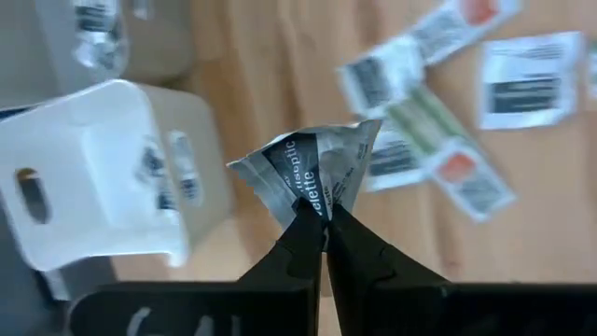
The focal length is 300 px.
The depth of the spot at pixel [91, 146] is 32.7 centimeters.
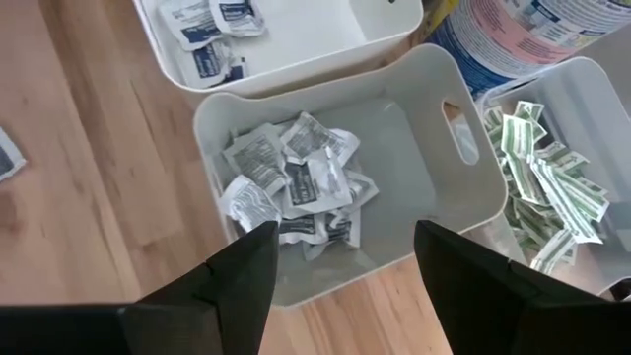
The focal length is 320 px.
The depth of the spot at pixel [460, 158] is 26.1 centimeters.
